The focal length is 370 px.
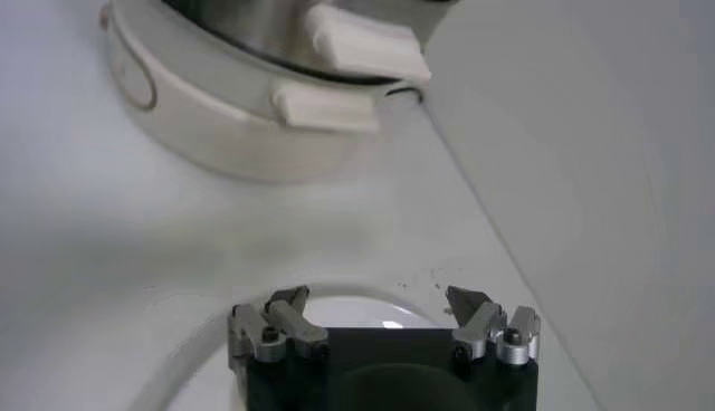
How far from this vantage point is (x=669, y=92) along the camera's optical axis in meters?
0.350

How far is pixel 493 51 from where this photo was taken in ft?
1.673

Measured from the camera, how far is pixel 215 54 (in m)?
0.248

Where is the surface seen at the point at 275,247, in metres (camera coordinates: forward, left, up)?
(0.342, 0.081, -0.038)

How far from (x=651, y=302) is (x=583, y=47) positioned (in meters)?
0.286

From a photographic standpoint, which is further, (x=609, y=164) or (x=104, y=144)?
(x=609, y=164)

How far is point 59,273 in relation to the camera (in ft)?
0.841

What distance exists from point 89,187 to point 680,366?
22.32 inches

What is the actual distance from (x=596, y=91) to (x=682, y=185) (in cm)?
13.1

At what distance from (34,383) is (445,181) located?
1.477ft

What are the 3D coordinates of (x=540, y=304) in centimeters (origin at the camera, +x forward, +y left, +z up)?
(46.4, -22.8, -12.4)

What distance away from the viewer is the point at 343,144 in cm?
36.8

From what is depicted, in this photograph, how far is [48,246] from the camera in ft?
0.859

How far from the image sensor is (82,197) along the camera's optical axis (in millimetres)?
290

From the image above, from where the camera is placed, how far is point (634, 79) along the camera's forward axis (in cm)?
37.4

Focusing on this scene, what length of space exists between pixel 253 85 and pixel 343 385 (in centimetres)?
21.7

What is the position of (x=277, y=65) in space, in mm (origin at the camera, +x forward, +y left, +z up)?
(247, 57, 96)

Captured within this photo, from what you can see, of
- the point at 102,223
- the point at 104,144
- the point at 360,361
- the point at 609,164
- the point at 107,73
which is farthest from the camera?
the point at 609,164

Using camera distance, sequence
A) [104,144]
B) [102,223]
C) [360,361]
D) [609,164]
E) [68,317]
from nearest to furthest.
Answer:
1. [360,361]
2. [68,317]
3. [102,223]
4. [104,144]
5. [609,164]

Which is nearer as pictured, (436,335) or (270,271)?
(436,335)

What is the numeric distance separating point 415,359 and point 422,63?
18.8cm

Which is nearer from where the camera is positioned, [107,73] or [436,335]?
[436,335]

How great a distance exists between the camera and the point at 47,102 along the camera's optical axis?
32.0 cm
